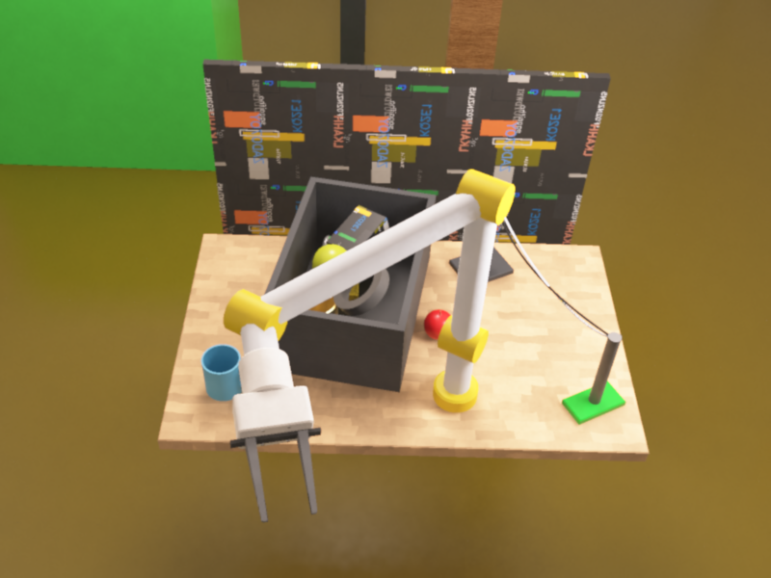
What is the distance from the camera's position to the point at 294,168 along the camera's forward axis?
2147 millimetres

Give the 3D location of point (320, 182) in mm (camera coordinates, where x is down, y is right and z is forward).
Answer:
(-217, -133, 1834)

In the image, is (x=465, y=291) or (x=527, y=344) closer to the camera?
(x=465, y=291)

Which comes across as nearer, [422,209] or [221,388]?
[221,388]

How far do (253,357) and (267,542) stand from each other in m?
1.201

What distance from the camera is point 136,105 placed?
3.121m

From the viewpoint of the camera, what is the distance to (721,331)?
2844mm

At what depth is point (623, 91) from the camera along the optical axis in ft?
12.486

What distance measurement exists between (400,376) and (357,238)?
0.983ft

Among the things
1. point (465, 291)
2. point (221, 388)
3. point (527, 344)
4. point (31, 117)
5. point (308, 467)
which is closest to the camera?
point (308, 467)

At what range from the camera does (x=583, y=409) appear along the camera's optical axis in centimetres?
164.2

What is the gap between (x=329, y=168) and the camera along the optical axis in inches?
84.50

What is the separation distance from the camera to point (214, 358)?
165.5 cm

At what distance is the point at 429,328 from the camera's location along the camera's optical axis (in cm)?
174.0

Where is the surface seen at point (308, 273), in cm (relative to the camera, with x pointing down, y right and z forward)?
(-2.3, -11.0, 128.8)

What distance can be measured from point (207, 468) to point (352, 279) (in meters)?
1.308

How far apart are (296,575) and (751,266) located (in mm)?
1867

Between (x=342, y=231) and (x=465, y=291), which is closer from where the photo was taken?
(x=465, y=291)

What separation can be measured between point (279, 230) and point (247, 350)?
42.53 inches

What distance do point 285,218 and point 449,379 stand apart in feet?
2.684

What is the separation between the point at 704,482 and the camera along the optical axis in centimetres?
244.6

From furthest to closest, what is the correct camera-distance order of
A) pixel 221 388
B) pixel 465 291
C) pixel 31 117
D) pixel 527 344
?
pixel 31 117 > pixel 527 344 > pixel 221 388 > pixel 465 291

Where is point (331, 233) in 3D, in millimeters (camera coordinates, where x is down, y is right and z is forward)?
(-119, -117, 1928)
